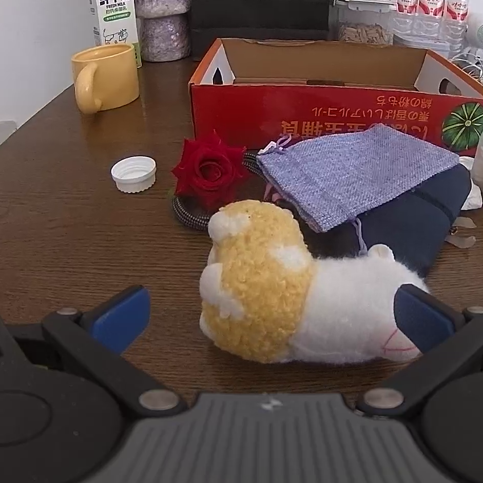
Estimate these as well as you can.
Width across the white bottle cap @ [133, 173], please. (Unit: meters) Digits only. 0.039
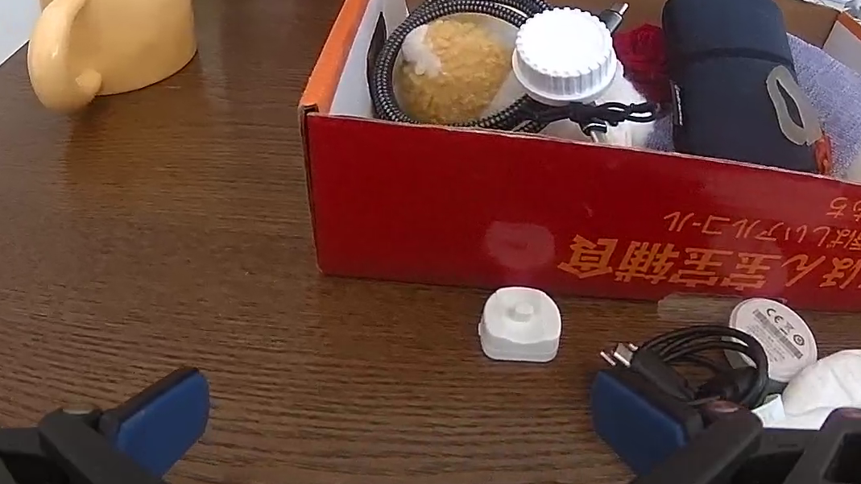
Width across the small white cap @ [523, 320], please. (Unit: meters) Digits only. 0.028
